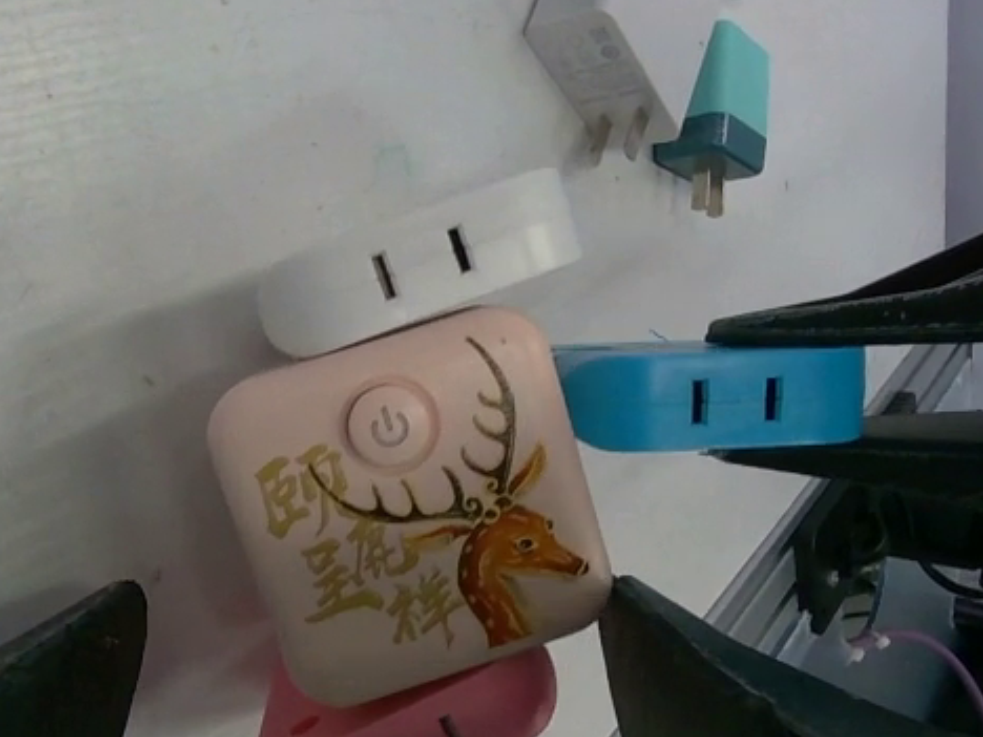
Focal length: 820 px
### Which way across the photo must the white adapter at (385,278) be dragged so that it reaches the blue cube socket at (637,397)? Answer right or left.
right

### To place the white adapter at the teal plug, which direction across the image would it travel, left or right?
right

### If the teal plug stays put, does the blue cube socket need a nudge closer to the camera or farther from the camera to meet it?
farther

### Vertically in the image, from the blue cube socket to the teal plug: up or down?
up

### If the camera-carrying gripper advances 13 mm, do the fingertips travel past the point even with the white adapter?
no

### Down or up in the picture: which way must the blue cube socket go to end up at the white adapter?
up

